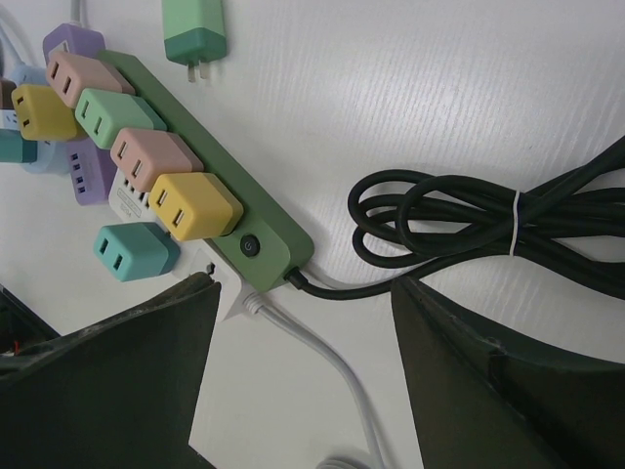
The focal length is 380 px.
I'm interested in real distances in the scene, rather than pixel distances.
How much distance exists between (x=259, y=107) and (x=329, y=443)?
0.26 meters

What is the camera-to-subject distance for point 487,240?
0.19 m

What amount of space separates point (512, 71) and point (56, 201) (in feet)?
1.53

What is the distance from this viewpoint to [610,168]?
16.4cm

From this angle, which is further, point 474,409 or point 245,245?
point 245,245

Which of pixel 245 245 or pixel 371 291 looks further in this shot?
pixel 245 245

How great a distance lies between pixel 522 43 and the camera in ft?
0.63

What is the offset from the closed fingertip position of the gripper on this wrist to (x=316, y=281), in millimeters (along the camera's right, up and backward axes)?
(8, -17, -126)

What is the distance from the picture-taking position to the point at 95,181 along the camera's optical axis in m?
0.34

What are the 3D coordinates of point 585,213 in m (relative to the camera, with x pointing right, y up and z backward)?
(0.127, 0.008, -0.175)

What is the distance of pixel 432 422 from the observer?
10.1 cm

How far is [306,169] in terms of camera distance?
0.27 meters

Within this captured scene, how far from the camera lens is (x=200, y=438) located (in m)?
0.37

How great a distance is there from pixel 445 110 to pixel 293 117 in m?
0.10

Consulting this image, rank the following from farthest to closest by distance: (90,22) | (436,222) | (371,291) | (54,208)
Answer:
(54,208) → (90,22) → (371,291) → (436,222)

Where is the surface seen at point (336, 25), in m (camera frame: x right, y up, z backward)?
(0.017, 0.130, -0.240)

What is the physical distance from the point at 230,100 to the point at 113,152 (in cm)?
9.3

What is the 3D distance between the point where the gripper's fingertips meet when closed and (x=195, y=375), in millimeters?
51

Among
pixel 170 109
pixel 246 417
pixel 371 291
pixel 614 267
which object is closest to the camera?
pixel 614 267

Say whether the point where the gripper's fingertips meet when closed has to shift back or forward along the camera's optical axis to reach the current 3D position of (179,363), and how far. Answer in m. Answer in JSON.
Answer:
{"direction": "back", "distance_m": 0.042}

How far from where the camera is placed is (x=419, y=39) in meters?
0.22

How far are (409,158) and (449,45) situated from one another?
6.5cm

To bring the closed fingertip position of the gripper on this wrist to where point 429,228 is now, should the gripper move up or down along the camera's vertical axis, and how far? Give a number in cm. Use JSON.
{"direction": "up", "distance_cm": 2.1}

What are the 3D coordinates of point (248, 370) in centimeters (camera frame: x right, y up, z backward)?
(-5.2, -11.8, -32.4)

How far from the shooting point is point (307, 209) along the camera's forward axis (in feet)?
0.89

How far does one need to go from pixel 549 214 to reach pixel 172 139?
0.767ft

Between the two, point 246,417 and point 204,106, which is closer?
point 204,106
